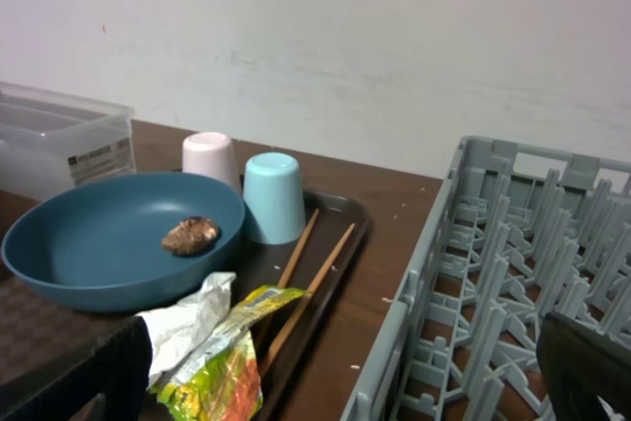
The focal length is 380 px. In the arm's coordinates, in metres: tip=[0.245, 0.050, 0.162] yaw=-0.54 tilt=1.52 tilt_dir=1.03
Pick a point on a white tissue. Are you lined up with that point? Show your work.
White tissue: pixel (181, 323)
Where the gripper would land if lowered vertically: below the image
Offset right in the image ≈ -0.112 m
Offset up in the image ≈ 0.130 m
Image right, in the arm's axes = (cos(yaw), sin(yaw)) = (cos(-0.54), sin(-0.54)) = (0.858, -0.514)
Image up, in the arm's axes = (-sin(yaw), cos(yaw)) = (0.514, 0.858)
Move = offset right · image right + offset up · image up = -0.112 · (0.858, -0.514) + 0.130 · (0.514, 0.858) = (-0.029, 0.169) m
Goal = tip + move = (0.245, 0.050) + (-0.029, 0.169) = (0.216, 0.219) m
Length of the move = √((-0.029)² + 0.169²) = 0.171 m
Lined up (within 0.02 m)? 0.171 ≥ 0.02, so no
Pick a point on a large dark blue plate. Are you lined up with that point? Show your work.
Large dark blue plate: pixel (83, 250)
Where the gripper would land if lowered vertically: below the image
Offset right in the image ≈ -0.257 m
Offset up in the image ≈ 0.244 m
Image right, in the arm's axes = (cos(yaw), sin(yaw)) = (cos(-0.54), sin(-0.54)) = (0.858, -0.514)
Image up, in the arm's axes = (-sin(yaw), cos(yaw)) = (0.514, 0.858)
Move = offset right · image right + offset up · image up = -0.257 · (0.858, -0.514) + 0.244 · (0.514, 0.858) = (-0.095, 0.341) m
Goal = tip + move = (0.245, 0.050) + (-0.095, 0.341) = (0.150, 0.391) m
Length of the move = √((-0.095)² + 0.341²) = 0.354 m
Lined up (within 0.02 m)? 0.354 ≥ 0.02, so no
